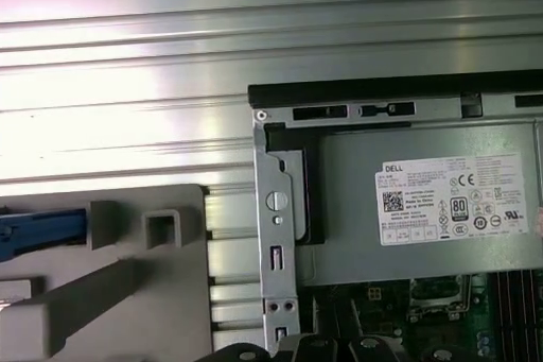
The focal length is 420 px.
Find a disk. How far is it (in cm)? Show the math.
Pixel: (20, 235)
Edge pixels: (25, 213), (29, 251)
Size in the image = √((29 − 25)² + (251 − 213)²) = 38 px
Real size ≈ 2.4 cm
Depth = focal length × real size / size in the image = 420 × 2.4 / 38 = 26.5 cm
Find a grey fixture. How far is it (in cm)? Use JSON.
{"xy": [126, 289], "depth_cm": 34.3}
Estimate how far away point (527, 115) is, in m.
0.21
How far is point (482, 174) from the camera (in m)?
0.22
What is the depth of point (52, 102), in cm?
37.1
